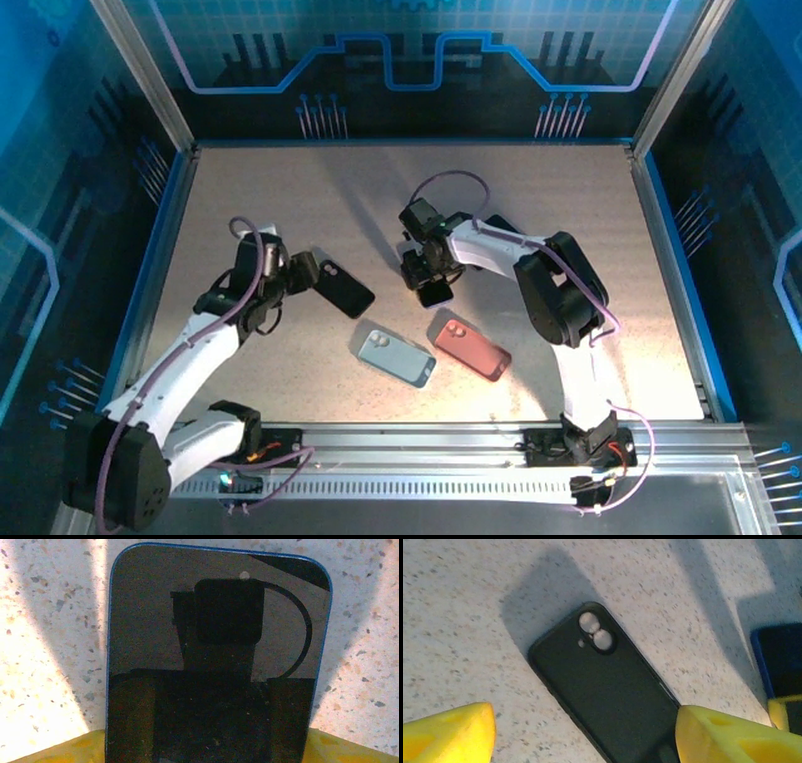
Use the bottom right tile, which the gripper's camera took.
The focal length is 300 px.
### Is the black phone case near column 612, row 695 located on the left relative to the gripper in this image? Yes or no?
no

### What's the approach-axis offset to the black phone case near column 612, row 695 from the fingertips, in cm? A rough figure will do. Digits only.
11

